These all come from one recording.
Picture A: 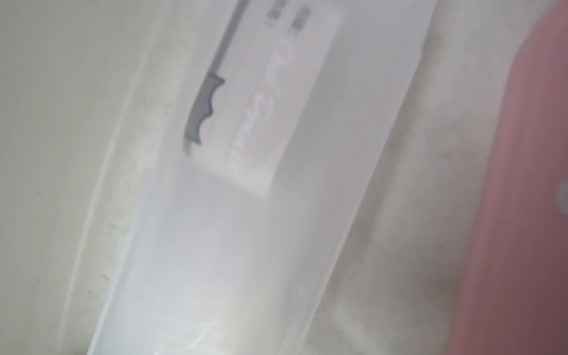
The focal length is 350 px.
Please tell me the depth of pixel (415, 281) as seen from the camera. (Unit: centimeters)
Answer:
10.9 centimetres, roughly.
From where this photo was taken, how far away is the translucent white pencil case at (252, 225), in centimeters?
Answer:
Roughly 12.5 centimetres from the viewpoint.
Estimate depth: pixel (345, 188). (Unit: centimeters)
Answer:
It's 11.7 centimetres away.
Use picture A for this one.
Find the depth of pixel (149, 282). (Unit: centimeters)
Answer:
It's 13.6 centimetres away.
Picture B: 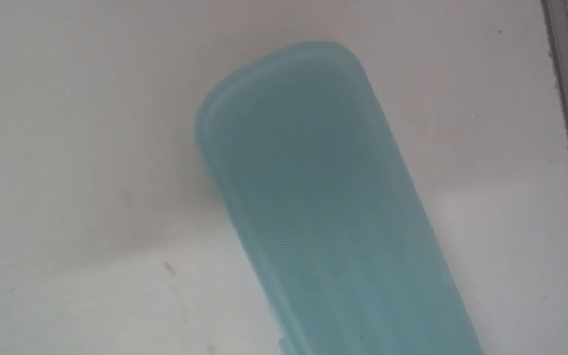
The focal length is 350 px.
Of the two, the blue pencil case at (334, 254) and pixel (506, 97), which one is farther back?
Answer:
Pixel (506, 97) sits farther back.
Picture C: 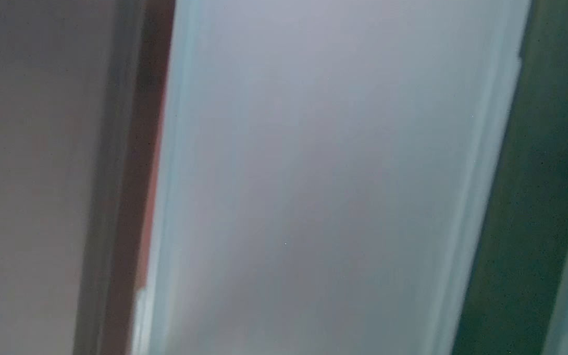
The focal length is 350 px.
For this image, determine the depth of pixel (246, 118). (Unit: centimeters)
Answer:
It's 8.7 centimetres away.
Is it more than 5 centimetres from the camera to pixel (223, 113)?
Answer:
yes
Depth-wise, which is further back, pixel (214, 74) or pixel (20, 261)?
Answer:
pixel (20, 261)
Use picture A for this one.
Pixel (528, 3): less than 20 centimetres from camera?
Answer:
yes
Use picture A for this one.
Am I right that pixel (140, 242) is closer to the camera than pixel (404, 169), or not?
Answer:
no
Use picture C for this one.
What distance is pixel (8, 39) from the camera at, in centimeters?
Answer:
Around 11.1 centimetres.
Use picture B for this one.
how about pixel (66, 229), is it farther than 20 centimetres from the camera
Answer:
no
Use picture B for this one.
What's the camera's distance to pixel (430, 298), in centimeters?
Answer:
16.7 centimetres, roughly.
